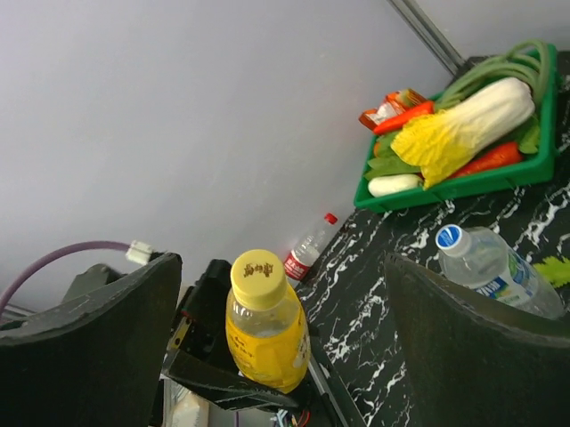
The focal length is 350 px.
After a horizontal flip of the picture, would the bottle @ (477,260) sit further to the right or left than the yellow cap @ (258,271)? Left
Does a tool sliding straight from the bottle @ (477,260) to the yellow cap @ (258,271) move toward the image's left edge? Yes
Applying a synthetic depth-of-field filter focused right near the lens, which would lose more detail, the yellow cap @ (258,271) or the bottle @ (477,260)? The bottle
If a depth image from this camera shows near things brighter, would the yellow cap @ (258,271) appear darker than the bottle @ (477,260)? No
